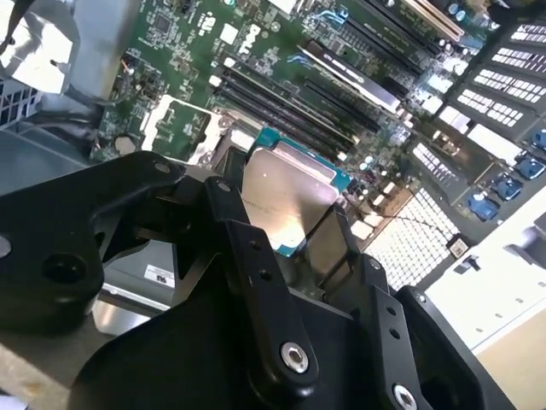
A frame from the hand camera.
From the lens, the cpu at (286,201) is about 144 mm away.
The scene depth at the surface at (213,379) is 61 mm.
From the lens, the surface at (462,196) is about 265 mm away.
The surface at (426,70) lies at roughly 316 mm from the camera.
